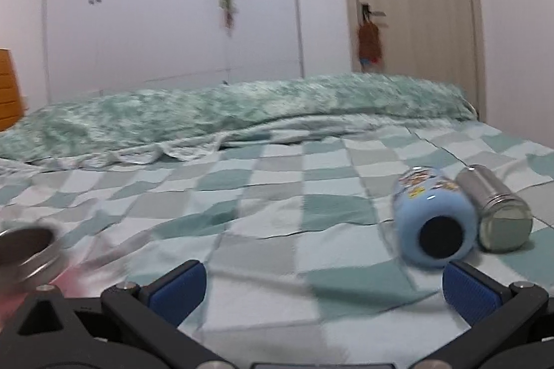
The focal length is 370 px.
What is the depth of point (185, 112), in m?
1.07
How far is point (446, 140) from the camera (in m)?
0.84
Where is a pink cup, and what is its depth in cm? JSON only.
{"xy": [18, 267], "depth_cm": 15.7}
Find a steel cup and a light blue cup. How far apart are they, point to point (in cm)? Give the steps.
Steel cup: at (498, 210), depth ≈ 35.0 cm
Light blue cup: at (431, 225), depth ≈ 33.4 cm
Offset across the image ≈ 7.9 cm
Depth offset = 35.0 - 33.4 = 1.6 cm
Total distance = √(offset across the image² + depth offset²) = √(7.9² + 1.6²) = 8.1 cm
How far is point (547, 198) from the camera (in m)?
0.45
